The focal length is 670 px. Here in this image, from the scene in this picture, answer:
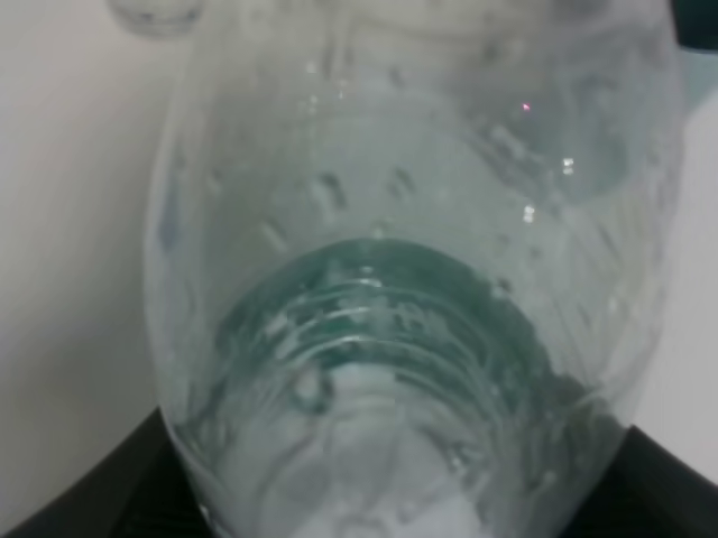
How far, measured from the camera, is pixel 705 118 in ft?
1.075

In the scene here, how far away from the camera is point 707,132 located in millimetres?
324

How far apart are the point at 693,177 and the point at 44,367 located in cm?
28.4

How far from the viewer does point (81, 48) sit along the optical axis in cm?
30.2

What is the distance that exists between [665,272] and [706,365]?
0.134 ft

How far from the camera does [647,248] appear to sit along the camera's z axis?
28.6 centimetres

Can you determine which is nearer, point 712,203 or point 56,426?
point 56,426

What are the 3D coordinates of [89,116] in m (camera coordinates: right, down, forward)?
(-0.113, -0.066, 0.288)

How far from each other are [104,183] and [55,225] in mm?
26

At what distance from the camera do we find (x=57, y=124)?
28.4 cm

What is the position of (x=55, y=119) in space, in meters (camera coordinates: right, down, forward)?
(-0.126, -0.064, 0.285)

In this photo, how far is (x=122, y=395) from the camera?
23.6cm

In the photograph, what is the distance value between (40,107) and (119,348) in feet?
0.380

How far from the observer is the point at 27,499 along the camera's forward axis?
0.218 meters

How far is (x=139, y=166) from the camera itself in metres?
0.279

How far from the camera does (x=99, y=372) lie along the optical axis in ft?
0.783

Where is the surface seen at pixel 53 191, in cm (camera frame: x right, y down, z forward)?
(-12.0, -3.3, 27.1)

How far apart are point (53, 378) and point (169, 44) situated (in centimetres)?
15.7

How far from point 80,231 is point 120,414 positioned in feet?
0.250
